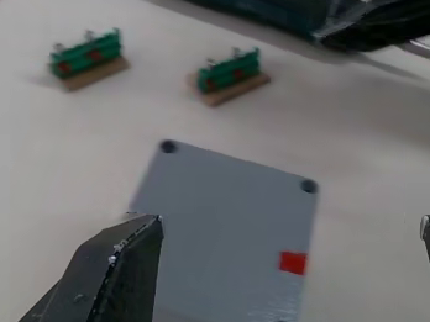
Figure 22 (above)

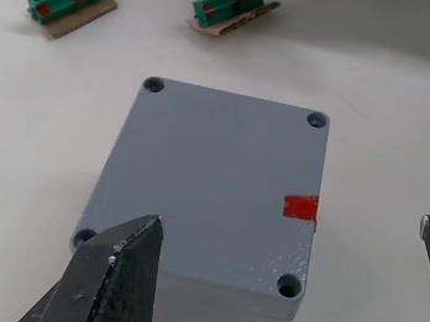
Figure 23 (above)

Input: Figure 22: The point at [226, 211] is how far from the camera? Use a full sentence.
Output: The z-distance from the camera to the point at [226, 211] is 18.9 centimetres.
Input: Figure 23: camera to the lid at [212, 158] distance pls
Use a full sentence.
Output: The image puts the lid at [212, 158] at a depth of 16.6 centimetres.
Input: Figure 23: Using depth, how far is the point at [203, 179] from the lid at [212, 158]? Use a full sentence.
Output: The distance separating the point at [203, 179] and the lid at [212, 158] is roughly 0.9 centimetres.
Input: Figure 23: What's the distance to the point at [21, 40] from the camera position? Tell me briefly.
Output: The depth at the point at [21, 40] is 28.0 centimetres.
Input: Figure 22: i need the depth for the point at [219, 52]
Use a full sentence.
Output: Seen from the camera, the point at [219, 52] lies at a depth of 34.7 centimetres.
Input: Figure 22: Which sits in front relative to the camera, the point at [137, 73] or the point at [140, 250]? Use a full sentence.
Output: Comparing how far the point at [137, 73] and the point at [140, 250] are from the camera, the nearer is the point at [140, 250].
